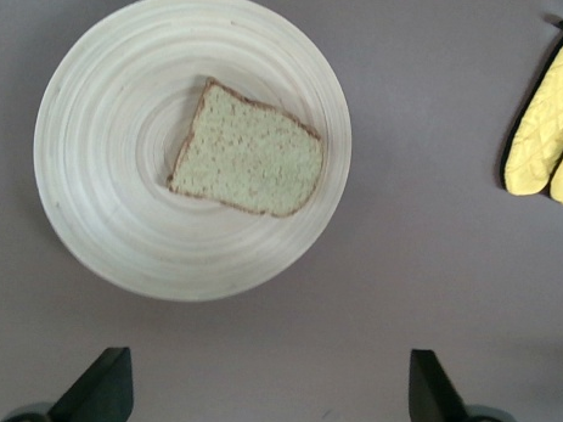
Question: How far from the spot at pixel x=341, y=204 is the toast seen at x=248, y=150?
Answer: 15.6 centimetres

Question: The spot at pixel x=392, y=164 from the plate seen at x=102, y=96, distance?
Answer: 33.6 centimetres

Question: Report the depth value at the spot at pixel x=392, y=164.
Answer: 57.5 centimetres

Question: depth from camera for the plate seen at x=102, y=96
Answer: 42.0 centimetres

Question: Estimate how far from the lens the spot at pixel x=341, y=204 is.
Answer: 57.5 centimetres

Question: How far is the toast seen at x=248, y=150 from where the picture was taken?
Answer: 47.4 centimetres

